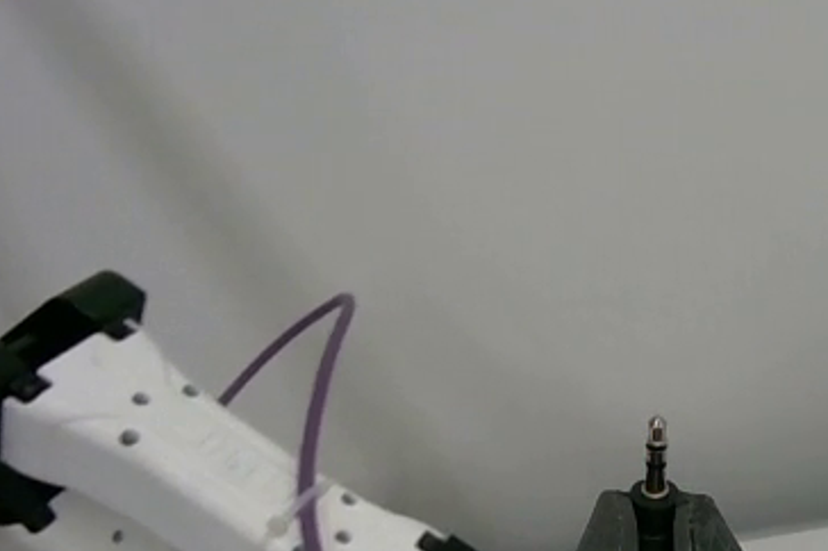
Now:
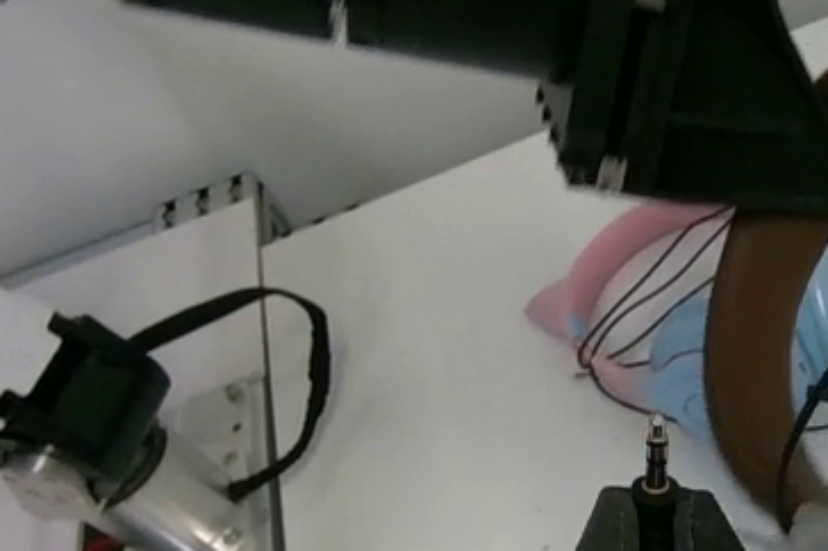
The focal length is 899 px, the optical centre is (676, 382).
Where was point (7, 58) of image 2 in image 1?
[253, 413]
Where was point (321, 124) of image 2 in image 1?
[463, 500]
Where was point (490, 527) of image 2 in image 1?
out of view
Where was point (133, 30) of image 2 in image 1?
[352, 412]
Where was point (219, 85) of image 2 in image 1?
[397, 459]
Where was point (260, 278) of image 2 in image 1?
out of view
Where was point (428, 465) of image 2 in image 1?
out of view
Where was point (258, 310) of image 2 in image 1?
out of view
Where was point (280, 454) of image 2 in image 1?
out of view
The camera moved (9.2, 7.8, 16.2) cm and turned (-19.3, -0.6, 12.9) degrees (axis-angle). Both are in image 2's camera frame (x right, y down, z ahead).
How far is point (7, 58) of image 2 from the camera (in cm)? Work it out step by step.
Match in image 1: (253, 413)
Lens distortion: too large to triangulate
Depth ~ 65.7 cm
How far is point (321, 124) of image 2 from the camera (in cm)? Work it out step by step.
Match in image 1: (463, 500)
Lens distortion: small
With the camera's turn undone = (463, 500) rotated by (19.3, 0.6, -12.9) degrees = (470, 241)
Disparity in x = 470 - 321 = 149 px
Pixels from centre = 470 - 676 = -206 px
Depth = (focal length * move right - pixels from centre * move ahead) / disparity = (899 * 9.2 - (-206) * 16.2) / 149 = (8270.8 - (-3337.2)) / 149 = 11608 / 149 = 77.9 cm
